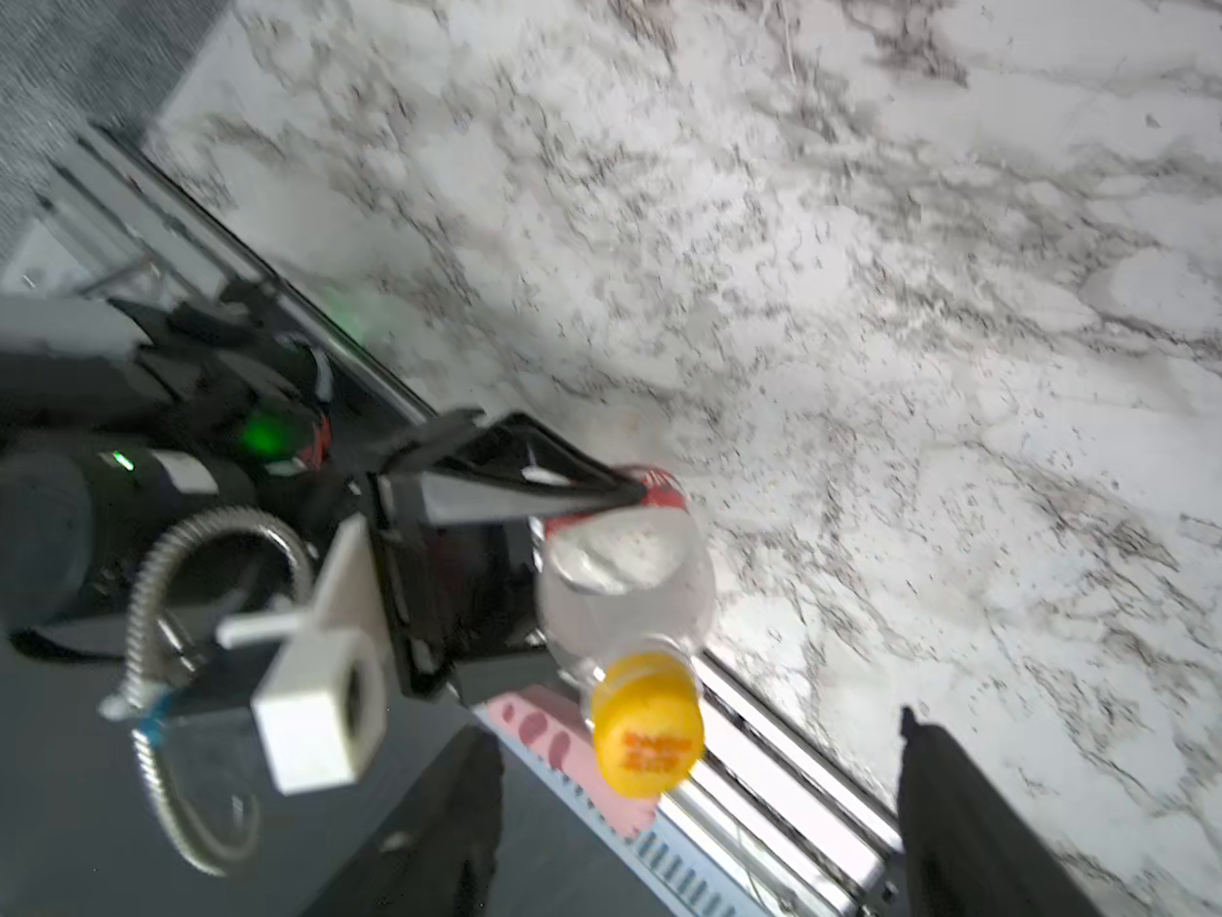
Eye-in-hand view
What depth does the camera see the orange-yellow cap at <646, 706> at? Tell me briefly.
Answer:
About 0.186 meters.
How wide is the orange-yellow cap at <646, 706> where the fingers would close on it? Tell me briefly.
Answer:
The orange-yellow cap at <646, 706>: about 0.031 meters.
